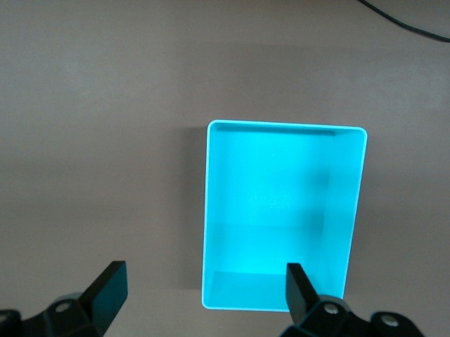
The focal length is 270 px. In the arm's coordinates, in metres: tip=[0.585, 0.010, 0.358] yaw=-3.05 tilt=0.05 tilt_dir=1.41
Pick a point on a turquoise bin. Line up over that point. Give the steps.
Turquoise bin: at (283, 180)
Where the gripper would land: (221, 170)
Offset right in the image ≈ 0.117 m
Offset up in the image ≈ -0.021 m
Image right, in the arm's axes = (cos(yaw), sin(yaw)) = (cos(-3.05), sin(-3.05)) = (-0.996, -0.091)
Image up, in the arm's axes = (-sin(yaw), cos(yaw)) = (0.091, -0.996)
Move = offset right × image right + offset up × image up = 0.117 × (-0.996, -0.091) + (-0.021) × (0.091, -0.996) = (-0.118, 0.010) m
Target = tip + move = (0.585, 0.010) + (-0.118, 0.010) = (0.467, 0.020) m
Distance to move = √((-0.118)² + 0.010²) = 0.118 m
Already lined up (within 0.02 m)? 0.118 ≥ 0.02, so no
